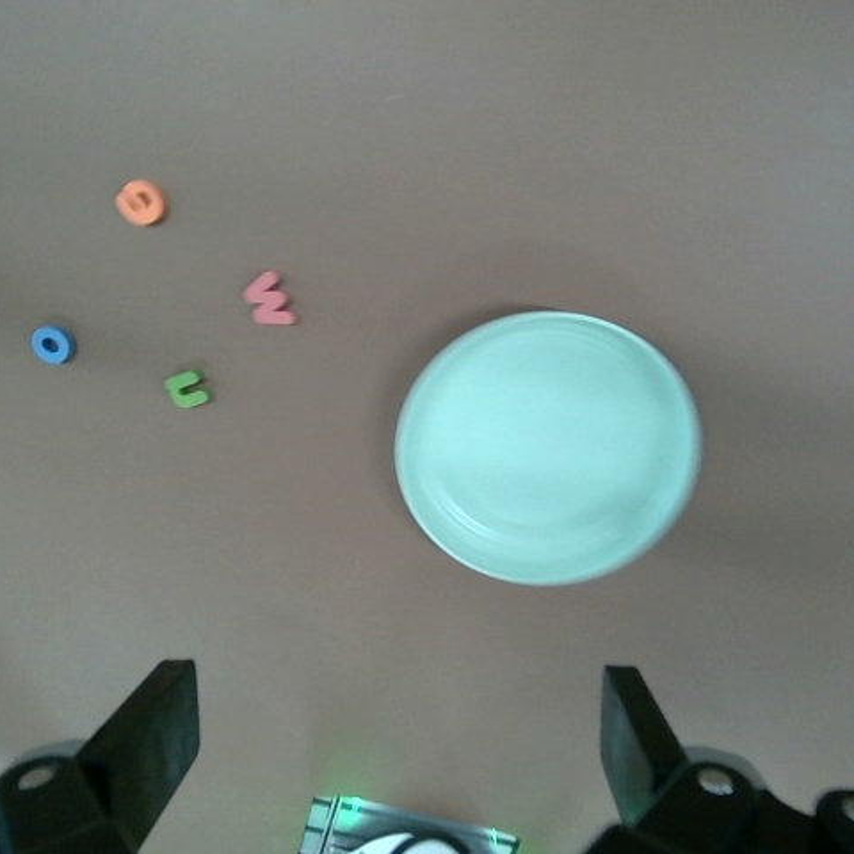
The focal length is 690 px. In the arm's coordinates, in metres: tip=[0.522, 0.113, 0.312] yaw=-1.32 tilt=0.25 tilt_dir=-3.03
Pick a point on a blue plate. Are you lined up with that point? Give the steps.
Blue plate: pixel (547, 436)
Where the gripper would land: (445, 358)
Gap right in the image ≈ 0.069 m
Gap up in the image ≈ -0.061 m
Image right, in the arm's axes = (cos(yaw), sin(yaw)) = (cos(-1.32), sin(-1.32)) = (0.248, -0.969)
Image up, in the arm's axes = (-sin(yaw), cos(yaw)) = (0.969, 0.248)
Move = gap right × image right + gap up × image up = 0.069 × (0.248, -0.969) + (-0.061) × (0.969, 0.248) = (-0.042, -0.082) m
Goal = tip + move = (0.522, 0.113) + (-0.042, -0.082) = (0.480, 0.031) m
Distance to move = √((-0.042)² + (-0.082)²) = 0.092 m
Lined up (within 0.02 m)? 0.092 ≥ 0.02, so no
